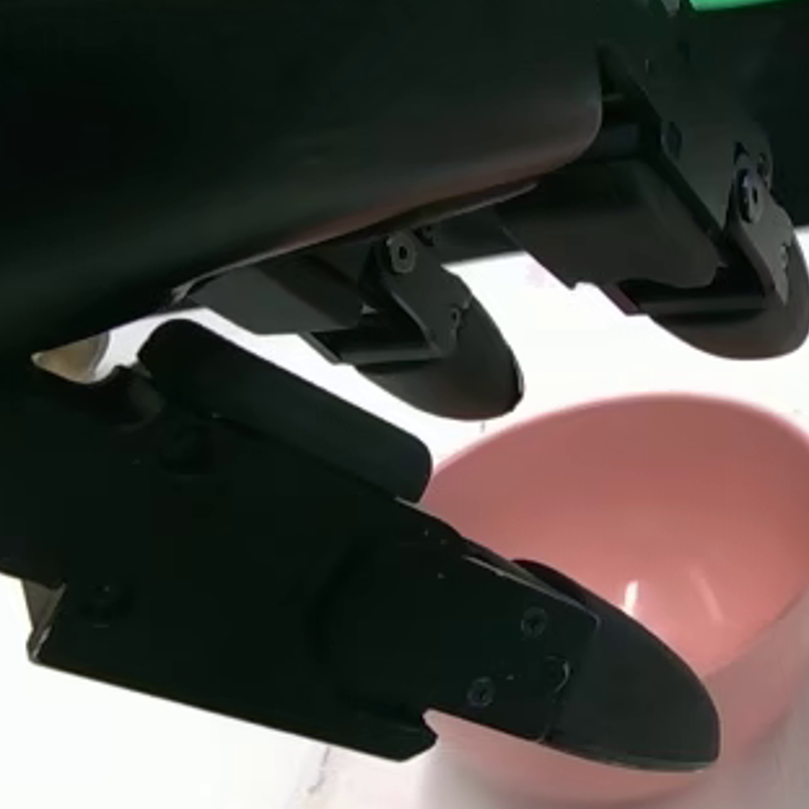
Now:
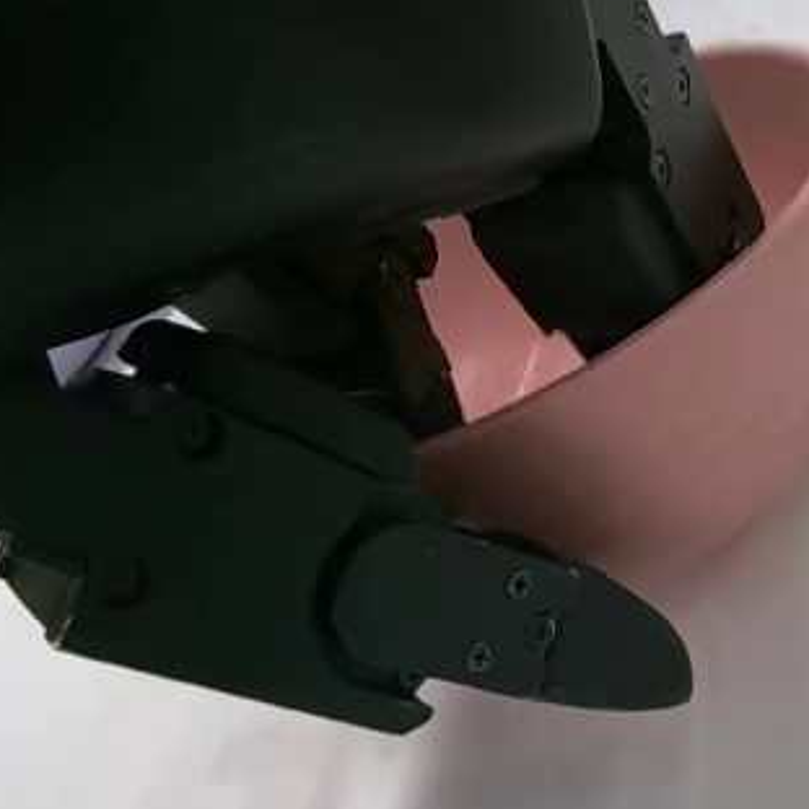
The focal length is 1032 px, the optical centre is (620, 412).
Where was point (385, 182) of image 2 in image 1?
on the gripper
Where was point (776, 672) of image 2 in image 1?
out of view
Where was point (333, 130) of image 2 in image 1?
on the gripper
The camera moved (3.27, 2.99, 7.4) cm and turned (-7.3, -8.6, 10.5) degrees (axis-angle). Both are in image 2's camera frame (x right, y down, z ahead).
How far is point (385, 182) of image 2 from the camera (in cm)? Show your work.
Same point in image 1: it moves with the camera, so can't triangulate
Depth by eye ≈ 7.1 cm
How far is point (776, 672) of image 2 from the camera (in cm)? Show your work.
Same point in image 1: out of view, so can't triangulate
Depth by eye ≈ 15.2 cm
